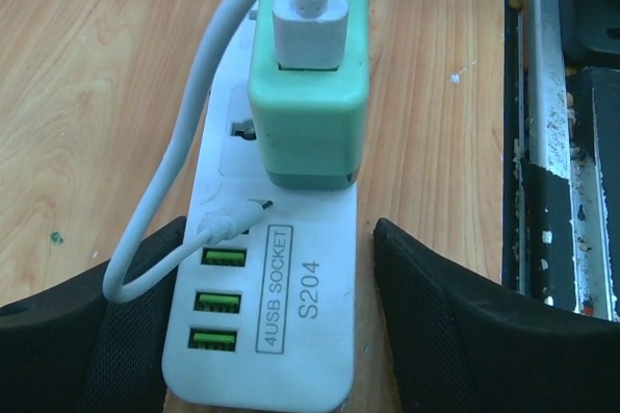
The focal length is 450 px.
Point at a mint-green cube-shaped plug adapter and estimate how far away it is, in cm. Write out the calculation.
Pixel: (306, 102)
Edge pixels: (249, 80), (368, 80)
Apparent size = 368 - 249 = 119 px
Real size ≈ 2.5 cm
Depth = focal length × real size / apparent size = 450 × 2.5 / 119 = 9.5 cm
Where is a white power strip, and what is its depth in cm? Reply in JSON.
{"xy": [260, 352], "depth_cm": 11.1}
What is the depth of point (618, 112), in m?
0.169
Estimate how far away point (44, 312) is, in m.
0.071
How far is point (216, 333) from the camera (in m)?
0.114
